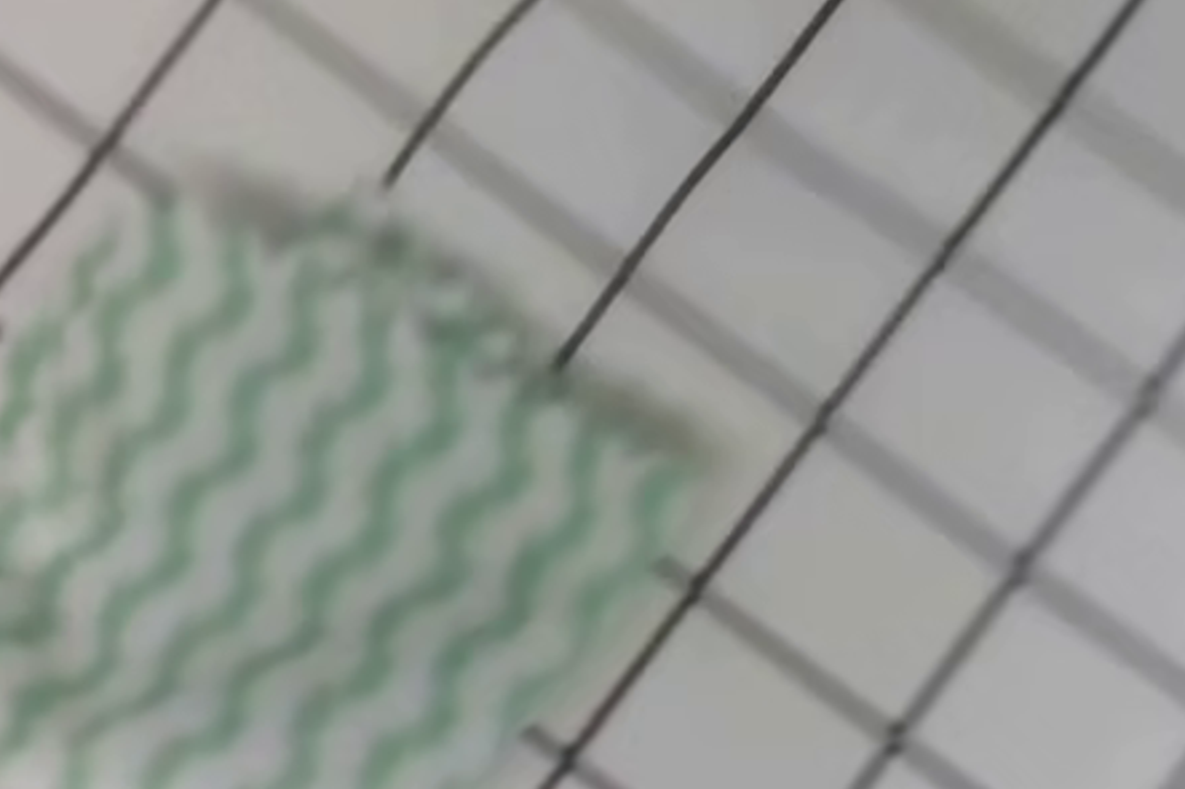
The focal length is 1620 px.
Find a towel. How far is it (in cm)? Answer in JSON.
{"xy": [274, 581], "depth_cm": 29.9}
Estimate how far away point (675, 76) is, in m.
0.334
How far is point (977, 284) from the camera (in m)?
0.332
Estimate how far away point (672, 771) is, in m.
0.310
